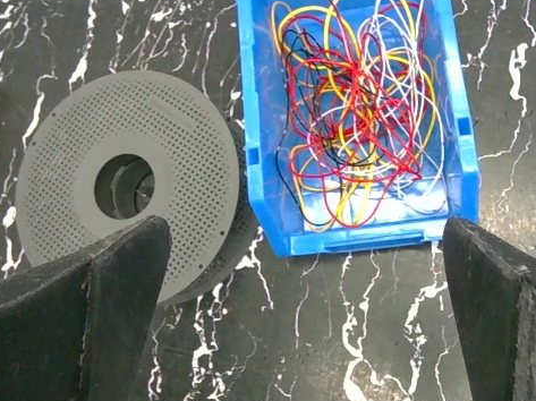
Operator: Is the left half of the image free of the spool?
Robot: no
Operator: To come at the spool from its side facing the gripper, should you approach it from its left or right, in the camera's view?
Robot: right
